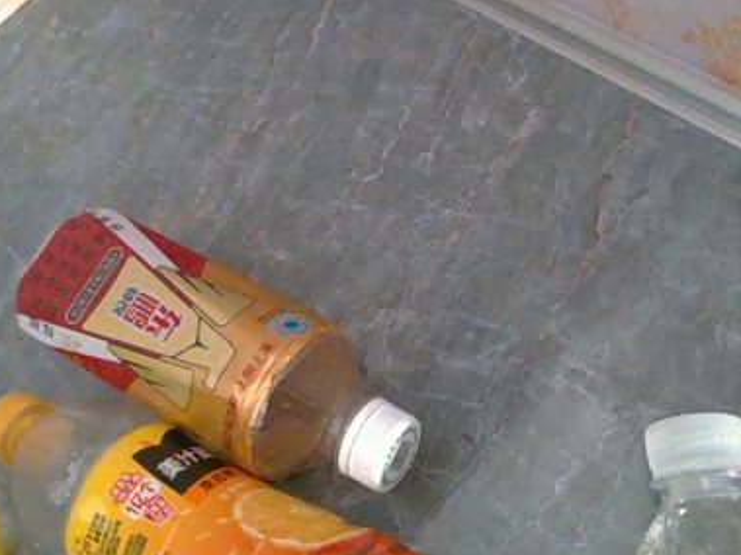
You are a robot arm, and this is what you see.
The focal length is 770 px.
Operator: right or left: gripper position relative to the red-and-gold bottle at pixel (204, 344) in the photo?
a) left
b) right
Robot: b
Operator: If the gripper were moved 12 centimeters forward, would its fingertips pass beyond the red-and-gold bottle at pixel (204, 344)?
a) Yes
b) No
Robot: b
